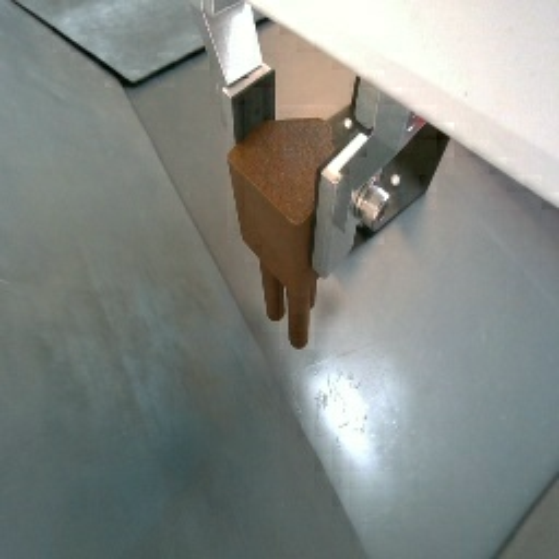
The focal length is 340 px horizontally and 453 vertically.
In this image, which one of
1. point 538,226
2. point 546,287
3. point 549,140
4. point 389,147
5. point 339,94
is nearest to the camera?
point 549,140

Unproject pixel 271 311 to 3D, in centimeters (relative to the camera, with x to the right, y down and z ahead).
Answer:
(-0.1, 1.4, 19.6)

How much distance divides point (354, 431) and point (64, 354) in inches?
8.26

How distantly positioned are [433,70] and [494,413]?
0.933ft

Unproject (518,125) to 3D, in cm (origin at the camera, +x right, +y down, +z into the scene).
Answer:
(4.3, -2.0, 5.9)

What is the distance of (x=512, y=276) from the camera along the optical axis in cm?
32.6

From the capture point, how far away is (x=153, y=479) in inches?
6.78

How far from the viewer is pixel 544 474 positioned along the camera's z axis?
10.29 inches

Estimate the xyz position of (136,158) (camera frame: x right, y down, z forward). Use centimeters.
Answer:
(-13.6, -9.1, 33.8)

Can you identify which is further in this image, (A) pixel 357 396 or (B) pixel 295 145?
(A) pixel 357 396

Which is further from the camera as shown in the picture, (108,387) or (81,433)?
(108,387)

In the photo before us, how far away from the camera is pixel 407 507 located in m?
0.25

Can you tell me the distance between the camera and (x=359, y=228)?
0.35 m

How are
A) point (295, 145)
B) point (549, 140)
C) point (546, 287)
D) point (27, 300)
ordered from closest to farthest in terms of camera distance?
point (549, 140) < point (295, 145) < point (27, 300) < point (546, 287)

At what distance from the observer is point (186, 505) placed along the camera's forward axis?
17.5 centimetres

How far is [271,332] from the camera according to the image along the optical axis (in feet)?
1.00

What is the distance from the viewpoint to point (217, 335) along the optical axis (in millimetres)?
263

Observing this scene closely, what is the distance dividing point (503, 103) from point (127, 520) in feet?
0.58

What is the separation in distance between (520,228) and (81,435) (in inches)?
15.87

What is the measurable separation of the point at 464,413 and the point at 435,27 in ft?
0.90

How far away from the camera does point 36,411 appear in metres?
0.16

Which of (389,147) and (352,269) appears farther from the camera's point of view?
(352,269)

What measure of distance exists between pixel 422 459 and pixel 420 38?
0.26 meters
